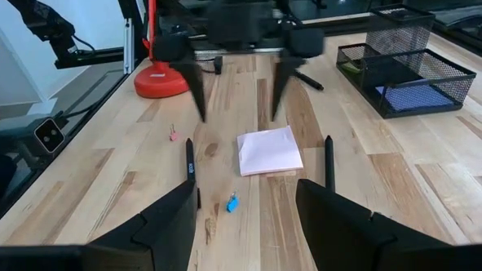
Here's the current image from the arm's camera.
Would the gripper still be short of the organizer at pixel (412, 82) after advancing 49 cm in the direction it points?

no

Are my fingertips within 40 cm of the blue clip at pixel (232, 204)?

yes

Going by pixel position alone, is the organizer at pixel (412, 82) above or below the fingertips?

In the image, the organizer at pixel (412, 82) is above the fingertips.

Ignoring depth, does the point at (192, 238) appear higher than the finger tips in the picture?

No.

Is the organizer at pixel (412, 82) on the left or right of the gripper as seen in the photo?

Right, no doubt.

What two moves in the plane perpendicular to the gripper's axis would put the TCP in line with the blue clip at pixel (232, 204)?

It's 0.6 cm left and 10.7 cm down.

